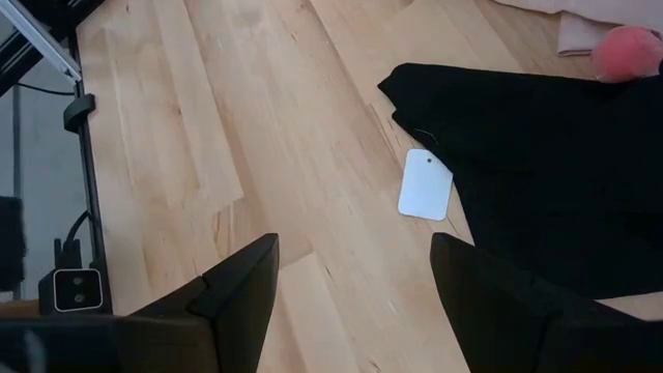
Is the width of the small white tag over 5 centimeters?
1) No 2) Yes
-> 1
For the small white tag to end up at the black cloth located at (546, 141), does it shift right or left?
1) left 2) right
-> 2
